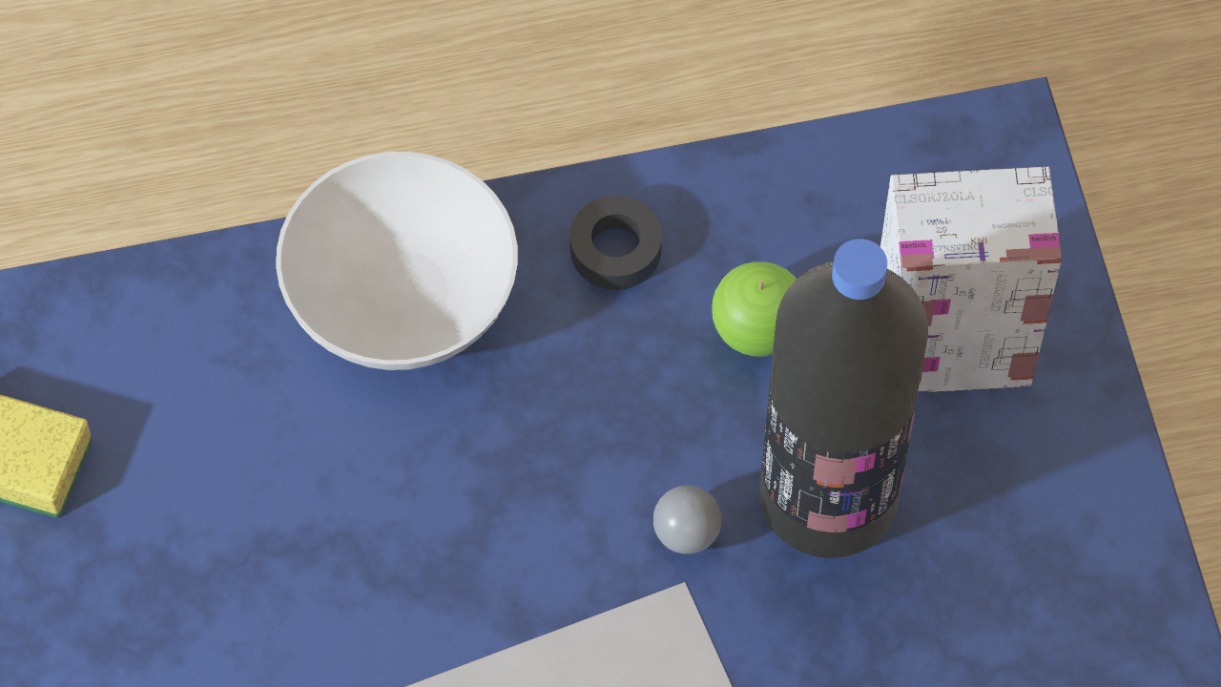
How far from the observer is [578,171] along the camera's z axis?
94.89 inches

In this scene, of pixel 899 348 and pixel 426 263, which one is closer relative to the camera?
pixel 899 348

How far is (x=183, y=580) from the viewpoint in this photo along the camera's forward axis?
2276mm

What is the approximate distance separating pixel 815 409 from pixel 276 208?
114.3 cm

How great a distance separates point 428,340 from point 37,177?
36.36 inches

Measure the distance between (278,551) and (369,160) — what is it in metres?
0.263

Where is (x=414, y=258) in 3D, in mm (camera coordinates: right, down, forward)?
(-128, -56, 2376)

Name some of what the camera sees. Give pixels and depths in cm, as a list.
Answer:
- bottle [841, 403]: 208.8 cm

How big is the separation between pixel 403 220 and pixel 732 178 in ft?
0.719

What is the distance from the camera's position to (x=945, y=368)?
230.8cm

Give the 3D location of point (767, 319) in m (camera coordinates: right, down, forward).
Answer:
(0.099, -0.015, 2.303)

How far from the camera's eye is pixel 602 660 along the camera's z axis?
225.2 centimetres

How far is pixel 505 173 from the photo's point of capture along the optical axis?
3.179 meters

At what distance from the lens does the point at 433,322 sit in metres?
2.354

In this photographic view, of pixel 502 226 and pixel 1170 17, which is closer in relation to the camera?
pixel 502 226

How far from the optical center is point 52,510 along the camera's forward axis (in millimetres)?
2283

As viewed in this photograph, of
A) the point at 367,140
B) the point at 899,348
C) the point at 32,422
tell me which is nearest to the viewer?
the point at 899,348

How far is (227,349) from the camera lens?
7.708 ft
